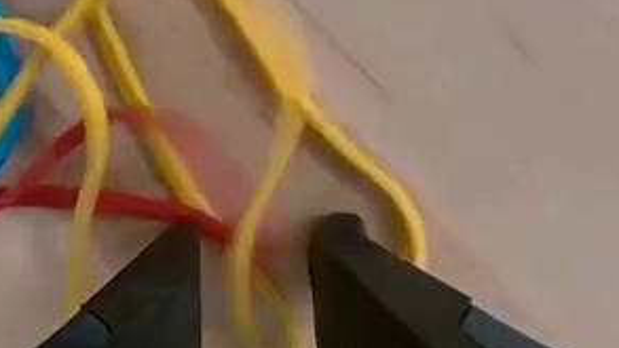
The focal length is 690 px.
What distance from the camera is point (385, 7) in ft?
0.323

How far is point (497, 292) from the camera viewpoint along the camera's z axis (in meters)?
0.115

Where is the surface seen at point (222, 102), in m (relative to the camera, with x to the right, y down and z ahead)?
(-0.013, -0.011, 0.102)

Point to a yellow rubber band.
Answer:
[115, 51]

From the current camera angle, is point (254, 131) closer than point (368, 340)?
No

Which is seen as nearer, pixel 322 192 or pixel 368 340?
pixel 368 340

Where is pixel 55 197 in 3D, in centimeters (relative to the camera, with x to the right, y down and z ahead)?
(-4.1, 0.4, 10.6)

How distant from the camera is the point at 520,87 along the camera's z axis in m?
0.103

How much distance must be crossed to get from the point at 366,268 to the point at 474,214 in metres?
0.028

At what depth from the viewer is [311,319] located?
115mm

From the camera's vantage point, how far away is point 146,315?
72 millimetres

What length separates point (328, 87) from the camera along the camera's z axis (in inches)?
4.02

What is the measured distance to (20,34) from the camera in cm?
9.3

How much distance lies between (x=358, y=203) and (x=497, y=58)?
2.9cm

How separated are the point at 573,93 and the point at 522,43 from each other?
0.011 metres

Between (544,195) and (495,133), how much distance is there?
12mm

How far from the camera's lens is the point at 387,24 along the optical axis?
9.9 cm
